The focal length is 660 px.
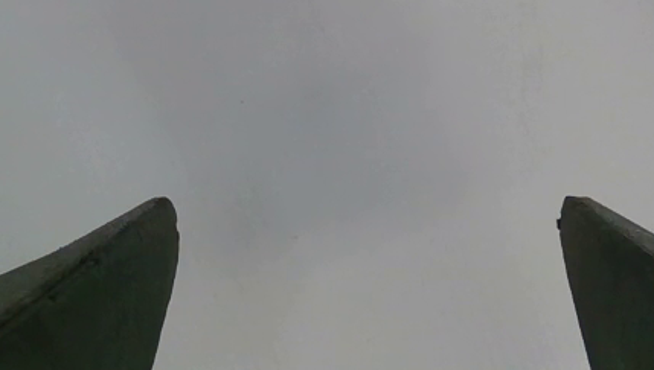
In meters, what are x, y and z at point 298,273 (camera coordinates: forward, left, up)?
(0.265, 0.011, -0.035)

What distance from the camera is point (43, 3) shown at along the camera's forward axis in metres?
0.291

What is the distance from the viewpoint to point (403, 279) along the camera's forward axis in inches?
10.06

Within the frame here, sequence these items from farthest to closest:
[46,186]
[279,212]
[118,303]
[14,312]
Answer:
[46,186] > [279,212] > [118,303] > [14,312]

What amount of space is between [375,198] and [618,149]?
0.306 ft

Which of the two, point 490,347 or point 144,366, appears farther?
point 490,347

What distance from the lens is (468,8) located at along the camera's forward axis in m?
0.250

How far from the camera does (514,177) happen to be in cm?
24.6

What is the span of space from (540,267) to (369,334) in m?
0.070

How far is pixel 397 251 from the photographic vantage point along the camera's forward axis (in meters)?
0.256

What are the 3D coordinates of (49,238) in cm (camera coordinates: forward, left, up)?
(29.0, 11.7, -2.2)

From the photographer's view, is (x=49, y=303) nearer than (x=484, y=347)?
Yes

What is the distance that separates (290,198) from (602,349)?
0.526 ft

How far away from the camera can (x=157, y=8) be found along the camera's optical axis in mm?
279

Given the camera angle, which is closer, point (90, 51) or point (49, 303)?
point (49, 303)

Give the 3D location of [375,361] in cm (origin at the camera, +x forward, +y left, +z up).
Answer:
(25.8, -1.9, -6.8)

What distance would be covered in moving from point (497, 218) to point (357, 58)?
0.083 m

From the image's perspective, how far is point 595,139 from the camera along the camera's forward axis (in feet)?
0.784

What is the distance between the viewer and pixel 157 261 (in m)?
0.140

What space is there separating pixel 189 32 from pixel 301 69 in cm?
5.1

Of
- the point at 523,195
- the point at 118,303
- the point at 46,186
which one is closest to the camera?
the point at 118,303

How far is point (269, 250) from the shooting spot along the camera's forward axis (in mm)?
268
